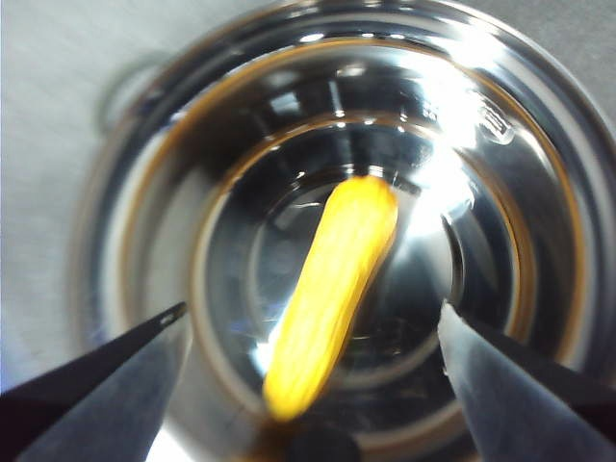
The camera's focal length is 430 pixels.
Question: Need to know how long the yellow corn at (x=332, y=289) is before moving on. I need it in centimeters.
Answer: 13.6

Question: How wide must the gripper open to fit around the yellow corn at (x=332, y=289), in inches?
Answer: 1.4

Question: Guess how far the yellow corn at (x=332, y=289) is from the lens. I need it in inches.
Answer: 8.6

